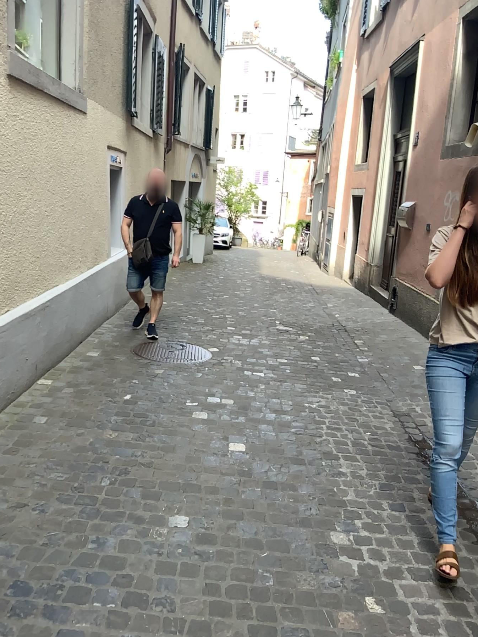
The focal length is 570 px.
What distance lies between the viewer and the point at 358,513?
8.83 feet

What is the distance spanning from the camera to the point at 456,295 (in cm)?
239

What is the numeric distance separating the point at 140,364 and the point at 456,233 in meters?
2.91

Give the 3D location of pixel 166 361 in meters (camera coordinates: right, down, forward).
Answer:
(-0.60, 0.36, 4.73)

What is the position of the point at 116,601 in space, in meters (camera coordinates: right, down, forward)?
(-0.42, 0.97, 1.97)

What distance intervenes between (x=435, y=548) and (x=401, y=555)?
0.61ft

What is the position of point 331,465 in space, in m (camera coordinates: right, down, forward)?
(0.51, 0.81, 3.16)

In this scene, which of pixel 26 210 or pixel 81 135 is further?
pixel 81 135

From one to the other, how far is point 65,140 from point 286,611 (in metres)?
3.73

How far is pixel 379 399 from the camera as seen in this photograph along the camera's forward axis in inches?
170

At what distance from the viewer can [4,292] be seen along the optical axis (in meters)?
3.34

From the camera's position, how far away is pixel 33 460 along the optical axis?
2.84 m

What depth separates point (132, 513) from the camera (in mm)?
2489

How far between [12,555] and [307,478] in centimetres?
147

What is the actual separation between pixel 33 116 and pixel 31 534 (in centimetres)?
265

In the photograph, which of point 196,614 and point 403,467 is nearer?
point 196,614

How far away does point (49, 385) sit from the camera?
12.6ft

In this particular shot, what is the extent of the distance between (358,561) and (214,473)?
34.2 inches

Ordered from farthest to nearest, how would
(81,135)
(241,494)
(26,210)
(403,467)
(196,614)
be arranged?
(81,135) > (26,210) > (403,467) > (241,494) > (196,614)

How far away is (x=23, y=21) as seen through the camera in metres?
3.72

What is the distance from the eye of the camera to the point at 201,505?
103 inches

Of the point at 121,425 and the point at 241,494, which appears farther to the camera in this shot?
the point at 121,425

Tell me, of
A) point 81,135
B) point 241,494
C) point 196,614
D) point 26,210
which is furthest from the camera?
point 81,135
